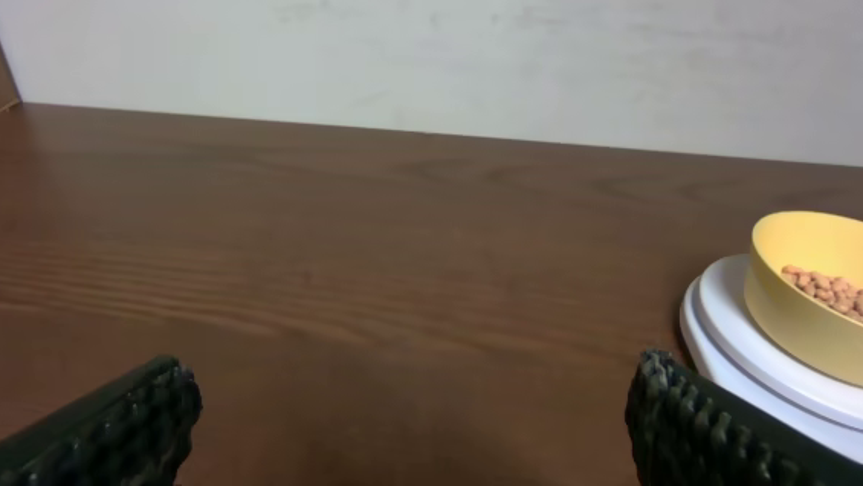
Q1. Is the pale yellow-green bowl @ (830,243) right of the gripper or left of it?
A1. right

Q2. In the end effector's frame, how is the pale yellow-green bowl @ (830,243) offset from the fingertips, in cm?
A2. 27.4 centimetres to the right / 9.0 centimetres down / 21.4 centimetres forward

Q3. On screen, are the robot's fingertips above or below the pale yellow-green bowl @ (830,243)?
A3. below

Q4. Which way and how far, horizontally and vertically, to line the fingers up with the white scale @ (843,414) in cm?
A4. 22.3 centimetres to the right / 13.6 centimetres down

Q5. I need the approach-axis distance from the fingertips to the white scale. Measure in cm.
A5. 11.4 centimetres

